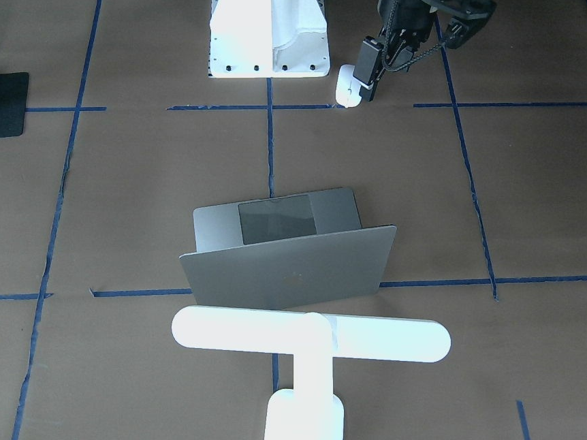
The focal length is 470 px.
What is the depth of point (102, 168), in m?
0.921
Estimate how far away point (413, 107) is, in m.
1.016
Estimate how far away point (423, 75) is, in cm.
105.8
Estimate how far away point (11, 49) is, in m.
1.029
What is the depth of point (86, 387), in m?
0.754
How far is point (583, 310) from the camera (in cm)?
84.5
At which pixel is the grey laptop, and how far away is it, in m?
(304, 250), 0.665 m
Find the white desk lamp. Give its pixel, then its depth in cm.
(304, 427), 42.2 cm
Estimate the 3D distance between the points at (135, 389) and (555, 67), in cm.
110.5
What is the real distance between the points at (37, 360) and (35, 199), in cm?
30.2
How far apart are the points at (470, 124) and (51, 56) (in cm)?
92.0
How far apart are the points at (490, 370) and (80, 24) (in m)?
1.118
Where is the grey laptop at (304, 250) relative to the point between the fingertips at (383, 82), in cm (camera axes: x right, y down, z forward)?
-11.9, 24.8, -3.5
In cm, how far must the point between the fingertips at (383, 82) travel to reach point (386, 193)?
27.2
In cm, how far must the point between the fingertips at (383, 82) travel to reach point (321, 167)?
27.4
